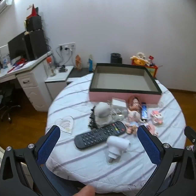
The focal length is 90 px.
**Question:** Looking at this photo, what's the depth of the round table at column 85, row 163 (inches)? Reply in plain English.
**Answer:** Seen from the camera, the round table at column 85, row 163 lies at a depth of 7.4 in.

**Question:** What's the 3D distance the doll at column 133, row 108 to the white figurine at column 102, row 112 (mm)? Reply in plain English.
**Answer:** The distance separating the doll at column 133, row 108 and the white figurine at column 102, row 112 is roughly 107 mm.

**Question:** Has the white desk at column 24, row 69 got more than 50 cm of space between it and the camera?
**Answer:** Yes.

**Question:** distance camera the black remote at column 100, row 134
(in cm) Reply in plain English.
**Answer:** Along the camera's viewing axis, the black remote at column 100, row 134 is 24.0 cm out.

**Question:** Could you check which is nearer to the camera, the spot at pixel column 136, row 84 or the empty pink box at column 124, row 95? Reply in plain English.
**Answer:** Of the spot at pixel column 136, row 84 and the empty pink box at column 124, row 95, nearest the camera position is the empty pink box at column 124, row 95.

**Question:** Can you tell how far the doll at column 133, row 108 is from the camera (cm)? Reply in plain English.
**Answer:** The estimated depth of the doll at column 133, row 108 from the camera is 28.2 cm.

